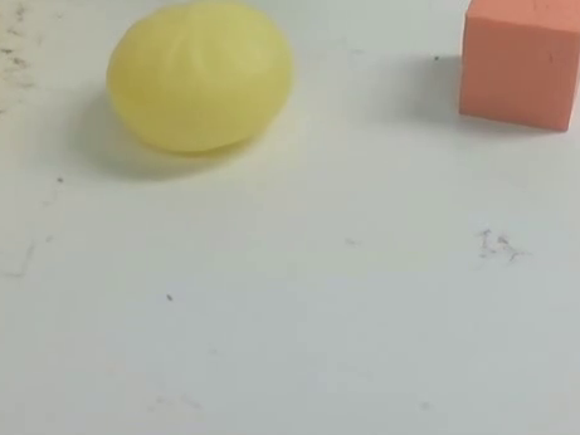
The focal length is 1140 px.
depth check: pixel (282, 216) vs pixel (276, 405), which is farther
Pixel (282, 216).
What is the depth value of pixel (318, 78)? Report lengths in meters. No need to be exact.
0.37m.
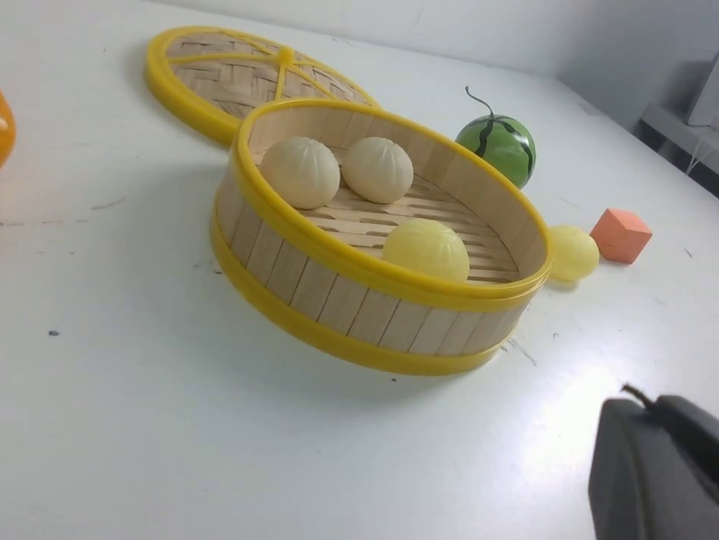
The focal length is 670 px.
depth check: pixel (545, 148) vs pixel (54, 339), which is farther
Pixel (545, 148).
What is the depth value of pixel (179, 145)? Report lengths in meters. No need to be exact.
0.51m.
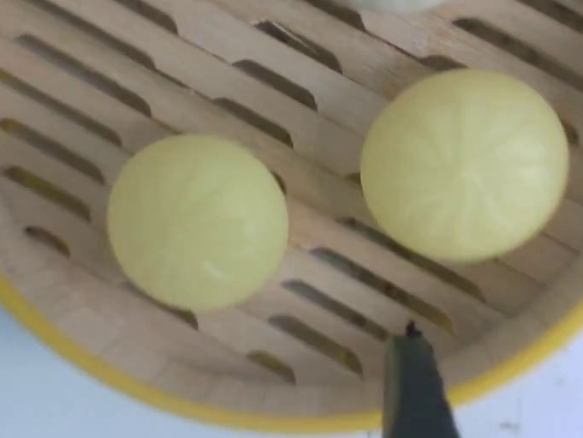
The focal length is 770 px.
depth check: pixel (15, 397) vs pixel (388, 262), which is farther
Pixel (15, 397).
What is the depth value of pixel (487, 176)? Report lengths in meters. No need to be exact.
0.22m.
